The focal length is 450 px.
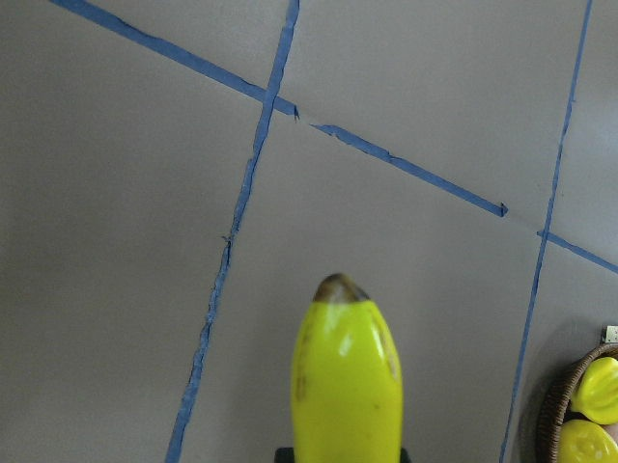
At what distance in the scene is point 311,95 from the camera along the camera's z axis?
1.177 ft

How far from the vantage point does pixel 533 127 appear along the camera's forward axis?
0.53 meters

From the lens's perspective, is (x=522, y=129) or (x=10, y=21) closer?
(x=10, y=21)

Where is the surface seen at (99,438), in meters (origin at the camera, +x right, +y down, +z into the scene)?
(-0.134, 0.131, 0.287)

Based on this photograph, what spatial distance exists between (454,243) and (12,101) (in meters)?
0.39

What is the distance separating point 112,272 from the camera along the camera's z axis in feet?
0.94

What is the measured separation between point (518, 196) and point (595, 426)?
0.28 metres

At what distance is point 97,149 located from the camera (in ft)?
0.91

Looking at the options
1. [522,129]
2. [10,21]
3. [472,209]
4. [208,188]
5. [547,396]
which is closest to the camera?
[10,21]

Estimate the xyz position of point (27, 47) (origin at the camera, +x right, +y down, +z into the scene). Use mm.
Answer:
(-161, -106, 254)

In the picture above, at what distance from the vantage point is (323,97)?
365mm

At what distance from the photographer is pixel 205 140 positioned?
314 millimetres

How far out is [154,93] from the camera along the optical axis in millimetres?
294

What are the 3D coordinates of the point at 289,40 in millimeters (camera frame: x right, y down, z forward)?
(-16, -149, 345)

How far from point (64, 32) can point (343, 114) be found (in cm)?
20.8

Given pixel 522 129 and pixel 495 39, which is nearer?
pixel 495 39

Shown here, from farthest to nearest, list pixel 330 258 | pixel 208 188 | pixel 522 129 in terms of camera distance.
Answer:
1. pixel 522 129
2. pixel 330 258
3. pixel 208 188

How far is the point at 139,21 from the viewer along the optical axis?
0.29 meters

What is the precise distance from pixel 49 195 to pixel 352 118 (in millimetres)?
236

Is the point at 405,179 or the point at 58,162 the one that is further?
the point at 405,179

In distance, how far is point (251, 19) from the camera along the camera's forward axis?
12.91 inches

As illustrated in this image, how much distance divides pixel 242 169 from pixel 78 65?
12.1 centimetres

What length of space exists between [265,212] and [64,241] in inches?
5.36
